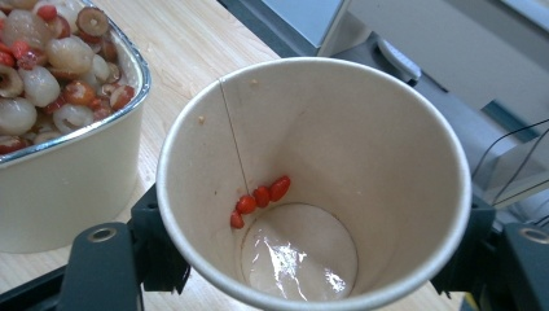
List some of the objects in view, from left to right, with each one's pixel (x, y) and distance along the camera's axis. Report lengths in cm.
1. red goji berry: [20, 48]; 13.6 cm
2. white food container: [51, 192]; 16.2 cm

